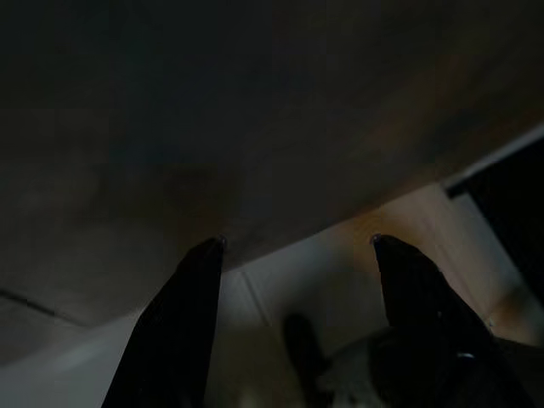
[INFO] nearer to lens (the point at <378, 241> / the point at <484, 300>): The point at <378, 241>.
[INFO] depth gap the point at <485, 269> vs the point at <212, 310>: 82.8 centimeters.
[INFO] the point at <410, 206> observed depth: 91.3 centimeters.
